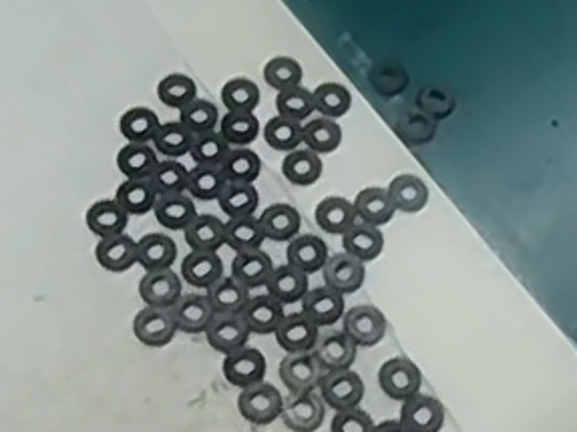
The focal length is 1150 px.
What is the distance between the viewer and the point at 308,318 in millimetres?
294

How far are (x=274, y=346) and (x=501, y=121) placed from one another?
3.68 inches

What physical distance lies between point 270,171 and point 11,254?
72 millimetres

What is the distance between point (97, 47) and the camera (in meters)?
0.327

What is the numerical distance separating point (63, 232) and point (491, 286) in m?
0.114

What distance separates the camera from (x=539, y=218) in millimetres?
313

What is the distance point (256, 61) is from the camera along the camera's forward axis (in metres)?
0.328

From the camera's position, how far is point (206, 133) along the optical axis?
0.317m

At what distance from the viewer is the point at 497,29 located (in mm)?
337

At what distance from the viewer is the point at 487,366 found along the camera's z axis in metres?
0.294

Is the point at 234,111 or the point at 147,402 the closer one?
the point at 147,402

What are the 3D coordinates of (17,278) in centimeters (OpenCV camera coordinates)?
(-7.1, 1.6, 29.8)

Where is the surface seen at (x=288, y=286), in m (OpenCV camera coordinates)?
(0.000, 0.018, 0.298)

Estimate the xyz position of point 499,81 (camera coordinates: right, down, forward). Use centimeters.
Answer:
(6.0, -3.8, 33.0)

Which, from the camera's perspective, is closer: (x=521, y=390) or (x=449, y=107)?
(x=521, y=390)

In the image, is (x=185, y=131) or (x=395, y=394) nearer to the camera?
(x=395, y=394)

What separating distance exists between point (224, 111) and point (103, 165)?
1.46 inches

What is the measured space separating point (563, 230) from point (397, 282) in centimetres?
4.9

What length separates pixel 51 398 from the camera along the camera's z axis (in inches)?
11.22

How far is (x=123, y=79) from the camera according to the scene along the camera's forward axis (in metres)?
0.323

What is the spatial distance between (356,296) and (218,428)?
50 millimetres
